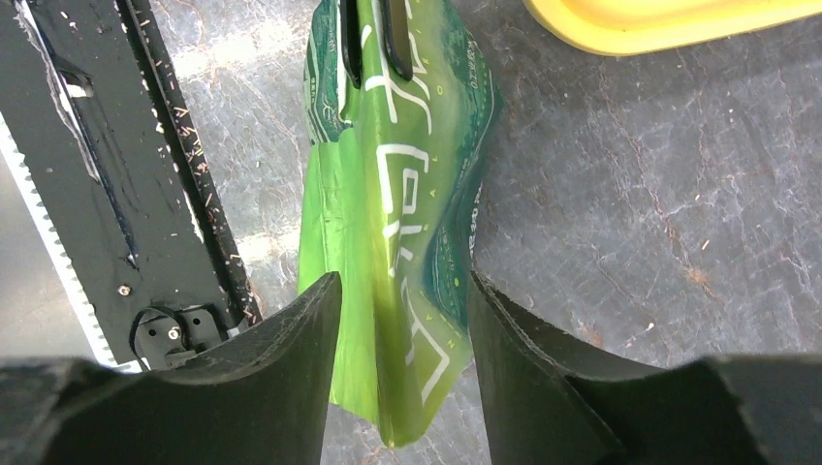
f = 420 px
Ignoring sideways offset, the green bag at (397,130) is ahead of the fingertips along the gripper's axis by 33 mm.
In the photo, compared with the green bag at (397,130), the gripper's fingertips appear lower.
